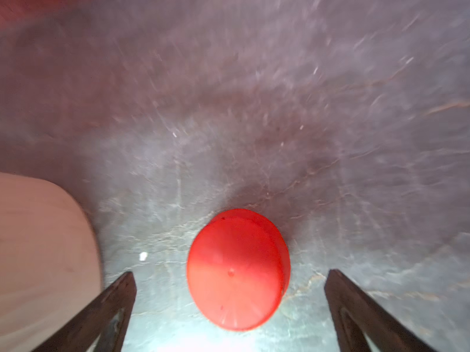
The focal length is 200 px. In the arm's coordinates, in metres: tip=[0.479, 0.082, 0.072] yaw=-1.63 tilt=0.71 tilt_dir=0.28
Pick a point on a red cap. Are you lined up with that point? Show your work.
Red cap: pixel (237, 271)
Going straight down, the gripper lands at: (242, 269)
Offset right in the picture ≈ -0.004 m
Offset up in the picture ≈ -0.001 m
Picture right, in the arm's axes = (cos(yaw), sin(yaw)) = (cos(-1.63), sin(-1.63)) = (-0.059, -0.998)
Picture up, in the arm's axes = (-sin(yaw), cos(yaw)) = (0.998, -0.059)
Move = offset right * picture right + offset up * picture up = -0.004 * (-0.059, -0.998) + (-0.001) * (0.998, -0.059) = (-0.001, 0.004) m
New position = tip + move = (0.479, 0.082) + (-0.001, 0.004) = (0.478, 0.086) m
Length of the move = sqrt((-0.001)^2 + 0.004^2) = 0.004 m
Lined up (within 0.02 m)? 0.004 < 0.02, so yes
